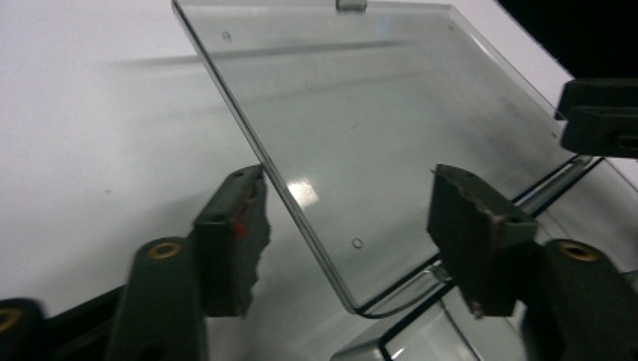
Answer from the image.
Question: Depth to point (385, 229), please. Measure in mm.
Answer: 139 mm

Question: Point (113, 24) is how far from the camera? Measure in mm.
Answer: 156 mm

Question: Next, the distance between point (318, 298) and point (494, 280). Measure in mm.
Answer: 68 mm

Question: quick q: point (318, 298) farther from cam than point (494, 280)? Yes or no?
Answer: yes

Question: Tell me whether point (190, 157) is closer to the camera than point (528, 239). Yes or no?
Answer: no

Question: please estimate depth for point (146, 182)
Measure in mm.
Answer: 121 mm

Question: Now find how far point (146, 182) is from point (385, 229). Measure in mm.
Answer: 97 mm

